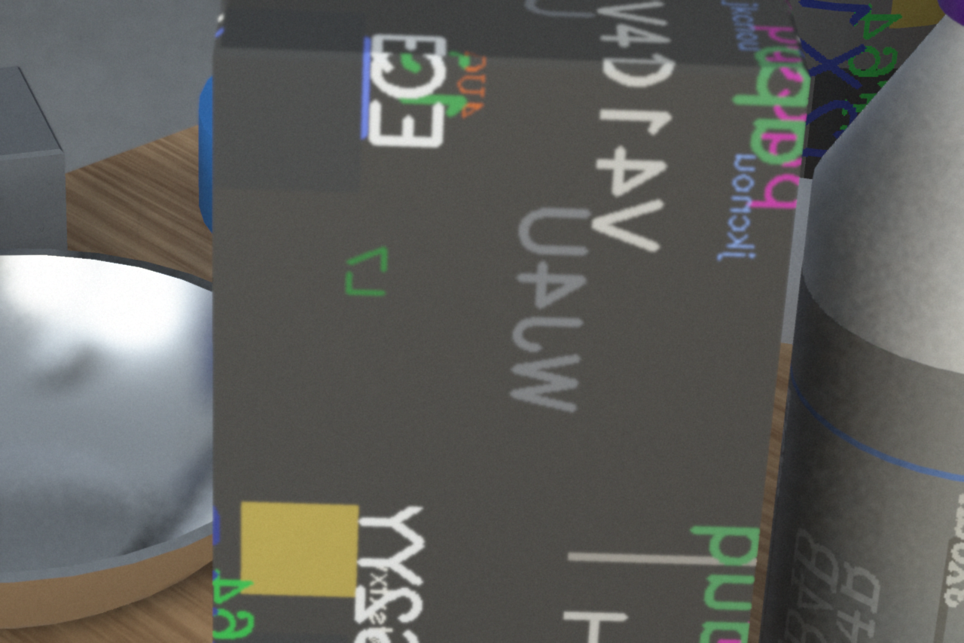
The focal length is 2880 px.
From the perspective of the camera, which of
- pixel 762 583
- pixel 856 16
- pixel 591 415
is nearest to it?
pixel 591 415

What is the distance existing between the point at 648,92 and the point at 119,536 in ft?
0.779

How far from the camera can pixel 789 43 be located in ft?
1.097

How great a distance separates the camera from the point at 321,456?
35.2cm

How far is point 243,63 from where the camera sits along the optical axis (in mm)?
326

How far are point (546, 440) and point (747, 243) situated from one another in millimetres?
36

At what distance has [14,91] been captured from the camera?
2.014 ft

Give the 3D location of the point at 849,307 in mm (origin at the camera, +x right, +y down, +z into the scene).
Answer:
(57, -2, 444)

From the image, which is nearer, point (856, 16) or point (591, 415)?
point (591, 415)

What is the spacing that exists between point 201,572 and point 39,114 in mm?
120

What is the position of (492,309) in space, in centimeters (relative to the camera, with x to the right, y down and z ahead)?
(0.1, -0.1, 34.2)

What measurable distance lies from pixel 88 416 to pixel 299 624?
0.215 meters

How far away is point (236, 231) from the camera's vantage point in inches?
13.26

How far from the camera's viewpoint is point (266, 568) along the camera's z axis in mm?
360

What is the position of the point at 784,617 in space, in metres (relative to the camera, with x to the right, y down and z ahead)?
(0.050, 0.049, 0.481)

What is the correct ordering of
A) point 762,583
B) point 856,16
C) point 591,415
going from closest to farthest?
1. point 591,415
2. point 762,583
3. point 856,16

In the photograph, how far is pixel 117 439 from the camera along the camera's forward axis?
1.862 ft

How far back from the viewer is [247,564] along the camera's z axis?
0.360 m

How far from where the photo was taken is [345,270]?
340 mm

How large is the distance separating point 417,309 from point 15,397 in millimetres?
248

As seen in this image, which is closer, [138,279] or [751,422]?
[751,422]

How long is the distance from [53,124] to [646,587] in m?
2.453
